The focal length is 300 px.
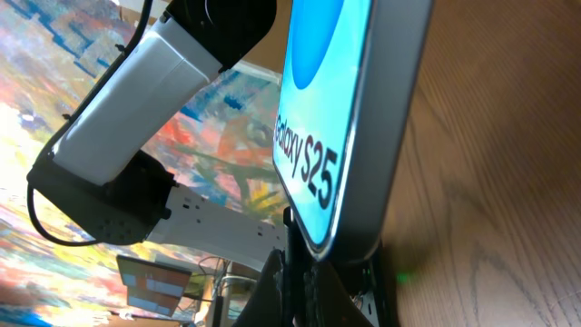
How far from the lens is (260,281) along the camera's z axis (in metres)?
0.074

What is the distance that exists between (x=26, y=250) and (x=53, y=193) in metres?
2.078

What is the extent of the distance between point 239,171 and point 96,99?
94.0cm

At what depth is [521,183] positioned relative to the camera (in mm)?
314

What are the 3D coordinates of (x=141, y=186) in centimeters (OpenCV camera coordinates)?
(-16.2, 2.7, 32.4)

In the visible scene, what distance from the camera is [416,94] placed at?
51.7 cm

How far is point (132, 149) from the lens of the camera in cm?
26.7

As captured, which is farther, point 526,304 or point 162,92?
point 526,304

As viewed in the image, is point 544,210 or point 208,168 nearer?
point 544,210

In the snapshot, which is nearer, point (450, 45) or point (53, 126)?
point (450, 45)

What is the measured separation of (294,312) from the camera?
0.207 feet

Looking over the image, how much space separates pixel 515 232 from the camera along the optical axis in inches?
12.09

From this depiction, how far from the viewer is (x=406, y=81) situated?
3.6 cm

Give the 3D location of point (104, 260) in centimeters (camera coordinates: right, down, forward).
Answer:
(-116.2, 62.4, 185.7)

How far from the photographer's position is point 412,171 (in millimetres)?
477

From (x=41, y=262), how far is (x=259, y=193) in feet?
5.466

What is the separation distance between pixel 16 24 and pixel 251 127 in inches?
26.19

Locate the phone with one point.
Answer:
[327, 137]
